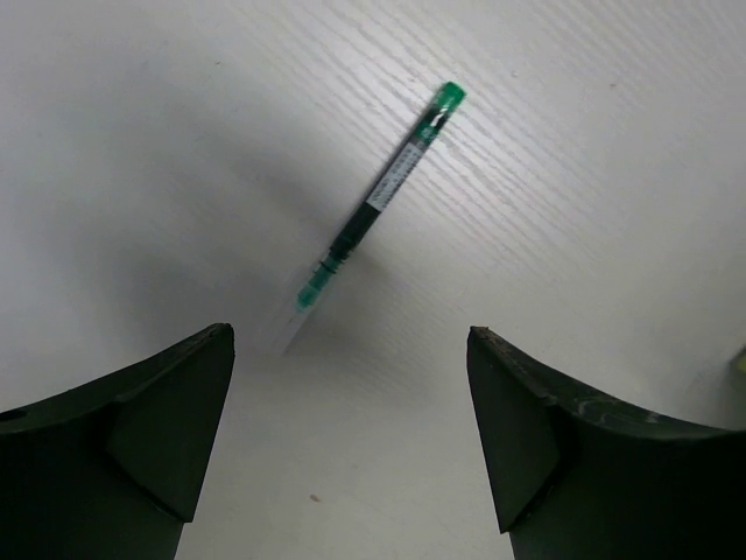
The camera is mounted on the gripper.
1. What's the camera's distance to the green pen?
0.184 m
